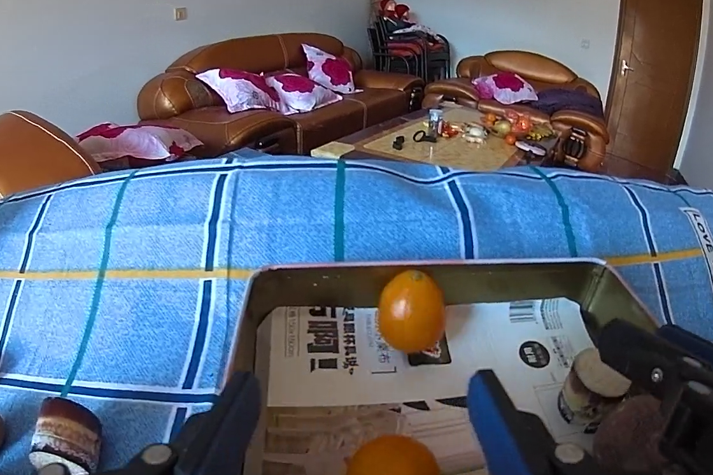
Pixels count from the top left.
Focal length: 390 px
breadth of the small fruit seen at (410, 311) (millimetres): 32
d(the metal tin seen at (587, 282), the small fruit seen at (410, 311)) (millimetres): 119
the small fruit seen at (410, 311) observed depth (millimetres): 176
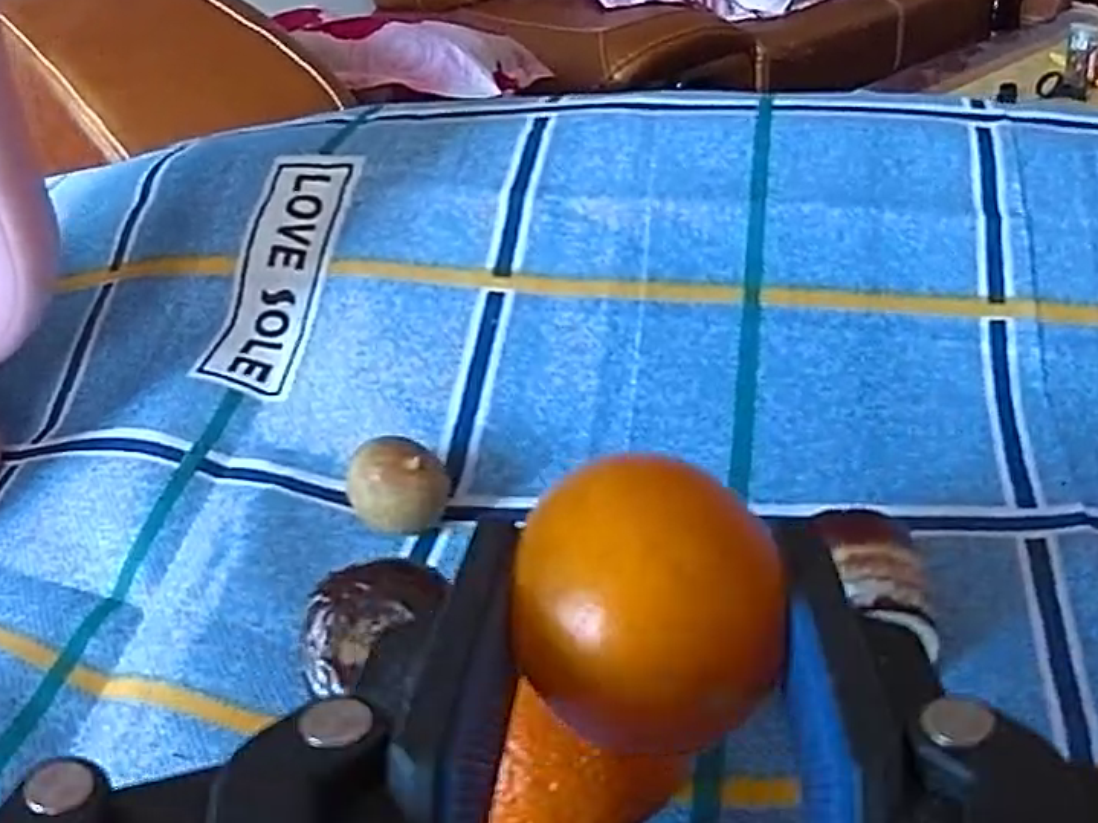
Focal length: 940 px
breadth of the orange seen at (643, 577) (millimetres): 31
the orange seen at (643, 577) observed depth (millimetres): 100
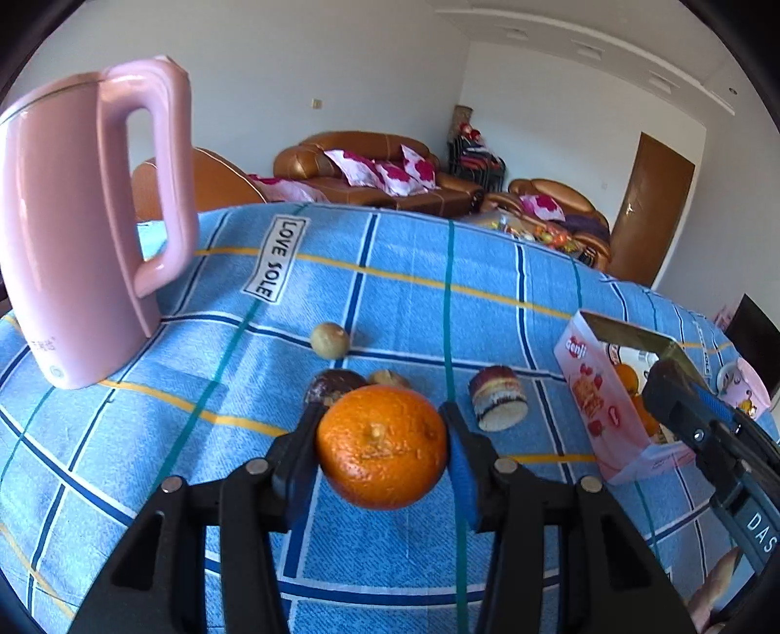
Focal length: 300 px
breadth of the small brown fruit seen at (329, 340) (millimetres): 27
the blue checked cloth seen at (223, 375) observed depth (millimetres): 175
